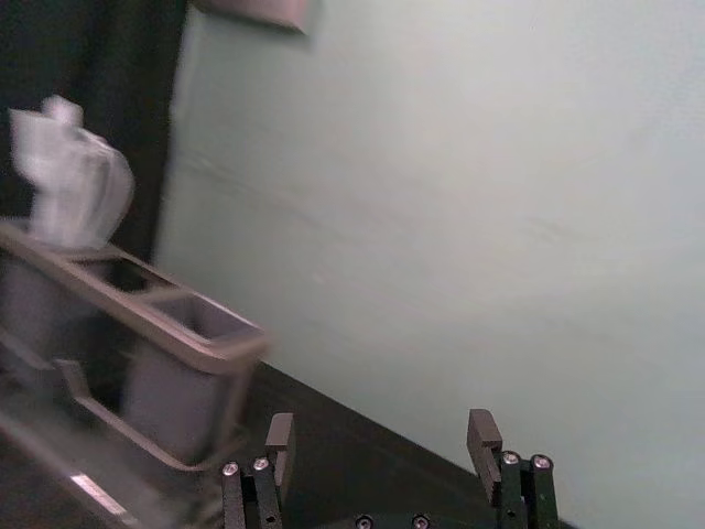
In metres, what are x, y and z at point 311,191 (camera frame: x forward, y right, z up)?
(0.848, -0.079, 0.145)

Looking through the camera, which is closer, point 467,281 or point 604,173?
point 604,173

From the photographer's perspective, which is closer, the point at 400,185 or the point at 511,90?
the point at 511,90

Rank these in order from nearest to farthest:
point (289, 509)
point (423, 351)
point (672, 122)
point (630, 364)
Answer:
point (289, 509) < point (672, 122) < point (630, 364) < point (423, 351)

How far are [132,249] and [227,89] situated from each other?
40.4cm

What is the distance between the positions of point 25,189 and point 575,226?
98.0 cm

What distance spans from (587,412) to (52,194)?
790mm

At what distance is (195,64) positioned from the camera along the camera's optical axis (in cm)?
90.6

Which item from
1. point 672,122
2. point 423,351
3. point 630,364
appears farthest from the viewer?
point 423,351

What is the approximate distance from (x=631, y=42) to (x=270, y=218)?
67.3cm

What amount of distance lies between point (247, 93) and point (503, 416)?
2.587 feet

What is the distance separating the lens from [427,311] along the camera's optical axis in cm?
79.5

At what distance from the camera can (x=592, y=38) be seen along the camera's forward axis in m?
0.65

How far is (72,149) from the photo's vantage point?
12.95 inches

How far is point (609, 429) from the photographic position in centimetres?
70.8

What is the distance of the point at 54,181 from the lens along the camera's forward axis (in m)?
0.32

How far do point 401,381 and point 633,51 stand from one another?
2.153ft

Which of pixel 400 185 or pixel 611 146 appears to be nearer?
pixel 611 146

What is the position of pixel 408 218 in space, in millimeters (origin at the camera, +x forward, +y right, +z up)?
(786, 102, 84)

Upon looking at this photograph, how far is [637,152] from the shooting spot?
25.36 inches

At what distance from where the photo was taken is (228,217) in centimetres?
92.7

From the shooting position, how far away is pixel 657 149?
63.5cm

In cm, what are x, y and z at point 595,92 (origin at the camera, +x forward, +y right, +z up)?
(65.3, 37.0, 26.3)
